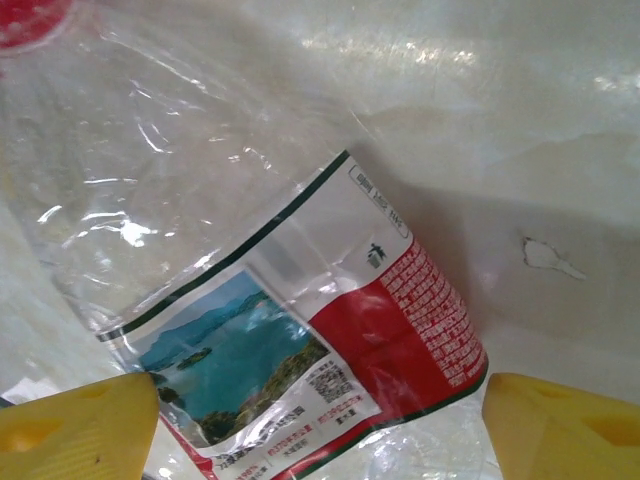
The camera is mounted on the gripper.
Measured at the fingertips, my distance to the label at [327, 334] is 1.4 cm.
